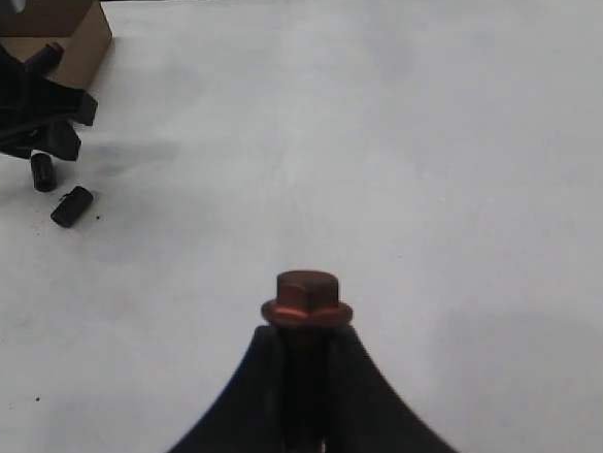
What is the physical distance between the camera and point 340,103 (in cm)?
51.2

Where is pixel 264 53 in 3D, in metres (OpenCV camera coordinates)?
(-0.042, -0.194, 0.559)

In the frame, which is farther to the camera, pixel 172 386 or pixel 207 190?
pixel 207 190

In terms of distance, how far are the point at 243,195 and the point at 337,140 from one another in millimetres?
108

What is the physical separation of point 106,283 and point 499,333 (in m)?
0.30

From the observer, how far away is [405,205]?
1.434 feet

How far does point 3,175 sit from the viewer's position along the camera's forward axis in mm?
467

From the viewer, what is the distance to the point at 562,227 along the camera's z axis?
420 mm

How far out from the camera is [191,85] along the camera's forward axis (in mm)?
532

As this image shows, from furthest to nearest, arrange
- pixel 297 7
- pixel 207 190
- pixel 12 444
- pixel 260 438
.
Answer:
pixel 297 7, pixel 207 190, pixel 12 444, pixel 260 438

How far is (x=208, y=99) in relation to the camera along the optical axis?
519 millimetres

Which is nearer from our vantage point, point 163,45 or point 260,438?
point 260,438

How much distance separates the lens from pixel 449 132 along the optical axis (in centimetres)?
48.6

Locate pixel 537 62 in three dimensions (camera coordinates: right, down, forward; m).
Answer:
(0.255, -0.177, 0.542)

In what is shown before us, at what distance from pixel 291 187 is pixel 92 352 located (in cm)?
20.7

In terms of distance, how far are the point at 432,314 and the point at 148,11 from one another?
48.8cm

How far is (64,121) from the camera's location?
1.341 ft
